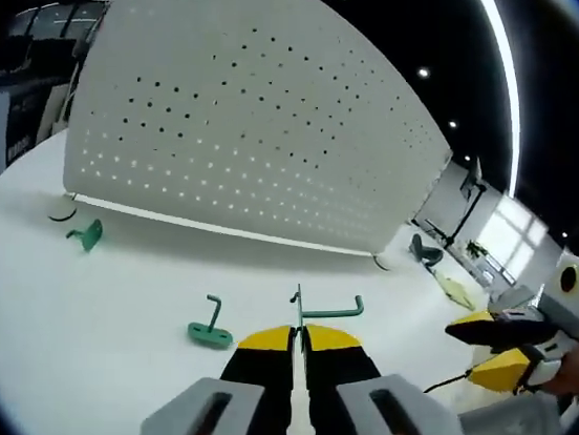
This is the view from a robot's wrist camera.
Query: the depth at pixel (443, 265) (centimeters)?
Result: 99.4 centimeters
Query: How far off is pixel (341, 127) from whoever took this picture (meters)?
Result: 0.316 meters
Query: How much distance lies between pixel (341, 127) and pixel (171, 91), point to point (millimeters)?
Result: 245 millimeters
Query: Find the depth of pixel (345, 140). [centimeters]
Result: 33.1 centimeters
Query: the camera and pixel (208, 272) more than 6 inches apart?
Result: Yes
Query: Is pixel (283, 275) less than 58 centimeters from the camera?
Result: Yes
